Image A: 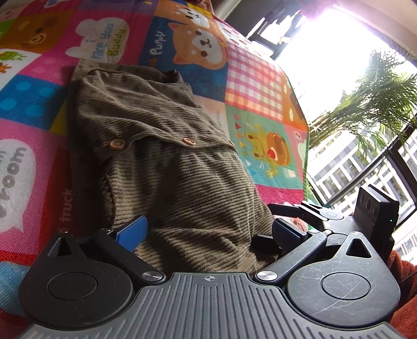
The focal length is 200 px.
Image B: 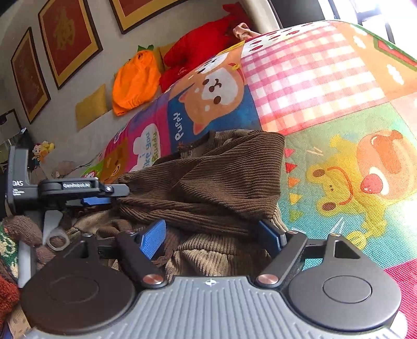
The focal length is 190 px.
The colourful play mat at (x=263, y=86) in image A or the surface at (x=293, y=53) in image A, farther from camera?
The farther one is the surface at (x=293, y=53) in image A.
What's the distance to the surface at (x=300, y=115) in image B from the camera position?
The depth is 230 mm.
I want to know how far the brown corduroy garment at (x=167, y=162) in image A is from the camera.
That's 176 mm.
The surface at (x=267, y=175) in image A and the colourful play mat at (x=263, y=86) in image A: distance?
About 249 mm, straight-line.
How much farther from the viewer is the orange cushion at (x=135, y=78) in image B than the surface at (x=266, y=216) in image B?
The orange cushion at (x=135, y=78) in image B sits 832 mm further back.
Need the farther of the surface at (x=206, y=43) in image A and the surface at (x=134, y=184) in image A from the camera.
The surface at (x=206, y=43) in image A is deeper.
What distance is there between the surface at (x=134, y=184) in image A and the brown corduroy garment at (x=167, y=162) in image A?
It's about 39 mm.
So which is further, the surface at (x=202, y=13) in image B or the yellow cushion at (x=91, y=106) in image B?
The yellow cushion at (x=91, y=106) in image B, I'd say.
